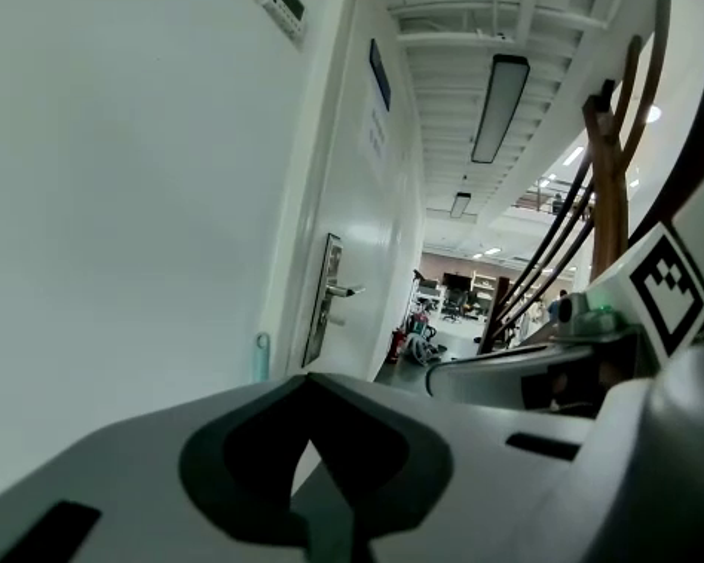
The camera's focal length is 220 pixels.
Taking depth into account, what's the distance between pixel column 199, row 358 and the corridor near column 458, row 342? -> ~410.8 centimetres
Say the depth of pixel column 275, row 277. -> ~33.9 centimetres
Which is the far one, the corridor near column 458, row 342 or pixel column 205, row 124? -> The corridor near column 458, row 342
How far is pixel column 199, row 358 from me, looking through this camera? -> ~23.4 centimetres
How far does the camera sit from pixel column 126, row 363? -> ~14.4 centimetres
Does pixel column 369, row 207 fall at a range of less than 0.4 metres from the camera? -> No
